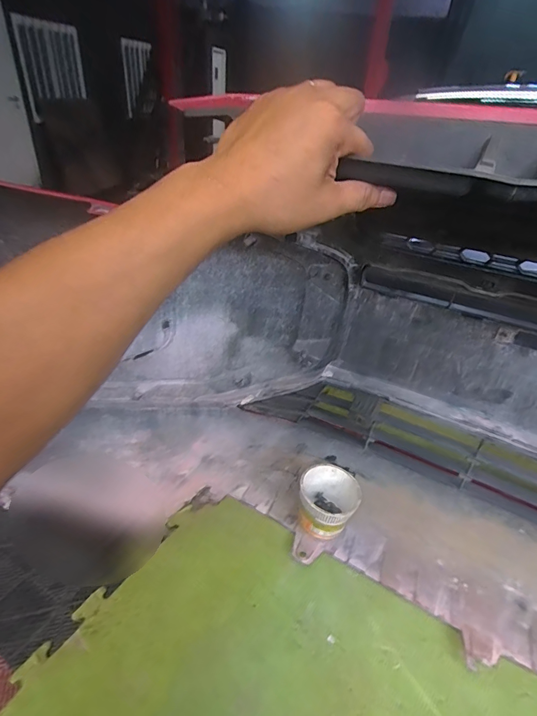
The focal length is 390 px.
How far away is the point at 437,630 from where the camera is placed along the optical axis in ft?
1.74

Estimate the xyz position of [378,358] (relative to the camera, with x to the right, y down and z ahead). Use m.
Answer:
(0.185, 0.000, 0.656)

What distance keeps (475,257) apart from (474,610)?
0.48m

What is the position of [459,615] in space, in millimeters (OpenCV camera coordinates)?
(264, 356, 540)

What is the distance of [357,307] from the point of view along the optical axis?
639mm

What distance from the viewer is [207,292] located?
0.66m

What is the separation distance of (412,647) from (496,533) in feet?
0.80

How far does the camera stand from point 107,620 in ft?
1.68

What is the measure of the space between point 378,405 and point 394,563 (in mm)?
240

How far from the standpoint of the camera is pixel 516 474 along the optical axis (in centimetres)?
58.4

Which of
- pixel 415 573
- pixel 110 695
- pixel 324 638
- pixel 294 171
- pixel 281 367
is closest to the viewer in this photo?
pixel 294 171

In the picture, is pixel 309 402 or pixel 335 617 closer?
pixel 335 617

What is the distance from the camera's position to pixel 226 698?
1.552 feet

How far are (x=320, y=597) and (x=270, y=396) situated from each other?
12.47 inches

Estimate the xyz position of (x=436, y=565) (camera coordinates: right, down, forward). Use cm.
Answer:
(25.7, 31.8, 59.9)

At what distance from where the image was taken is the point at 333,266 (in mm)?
606

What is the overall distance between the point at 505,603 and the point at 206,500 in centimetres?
46.6

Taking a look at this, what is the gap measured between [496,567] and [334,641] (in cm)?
28.2

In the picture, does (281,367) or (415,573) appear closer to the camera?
(415,573)

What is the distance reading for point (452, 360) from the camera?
2.013 ft

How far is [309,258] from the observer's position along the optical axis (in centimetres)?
61.3

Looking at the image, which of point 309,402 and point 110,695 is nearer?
point 110,695

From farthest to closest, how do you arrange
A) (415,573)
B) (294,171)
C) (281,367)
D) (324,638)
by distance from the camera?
(281,367) → (415,573) → (324,638) → (294,171)
